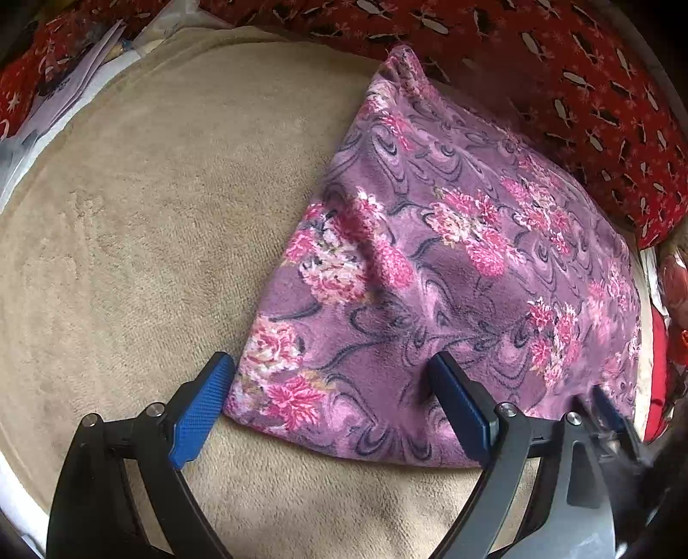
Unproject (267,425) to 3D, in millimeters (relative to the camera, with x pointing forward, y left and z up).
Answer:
(99, 28, -60)

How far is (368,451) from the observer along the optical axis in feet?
0.332

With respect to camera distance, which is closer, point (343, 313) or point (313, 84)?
point (343, 313)

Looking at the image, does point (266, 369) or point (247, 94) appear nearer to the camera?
point (266, 369)

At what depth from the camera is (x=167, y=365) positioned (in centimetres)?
11.5

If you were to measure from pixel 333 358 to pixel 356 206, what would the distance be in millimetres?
76

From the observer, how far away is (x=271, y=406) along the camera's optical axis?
0.101 meters

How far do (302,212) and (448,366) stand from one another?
118mm

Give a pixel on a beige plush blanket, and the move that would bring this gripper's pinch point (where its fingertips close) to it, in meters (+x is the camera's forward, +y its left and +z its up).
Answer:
(150, 224), offset (0.009, 0.119, 0.074)

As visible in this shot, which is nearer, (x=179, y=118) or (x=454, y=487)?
(x=454, y=487)

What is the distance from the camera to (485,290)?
131 millimetres

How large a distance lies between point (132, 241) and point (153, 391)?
0.094 m

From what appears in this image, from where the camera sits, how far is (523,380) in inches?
4.58

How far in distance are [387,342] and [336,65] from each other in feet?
1.090

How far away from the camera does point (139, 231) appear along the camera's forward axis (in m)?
0.137

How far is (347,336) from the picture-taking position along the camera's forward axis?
117 millimetres

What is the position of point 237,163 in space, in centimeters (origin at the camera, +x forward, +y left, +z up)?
(16.5, 6.7, 8.5)

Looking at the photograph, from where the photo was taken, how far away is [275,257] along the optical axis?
0.474 feet
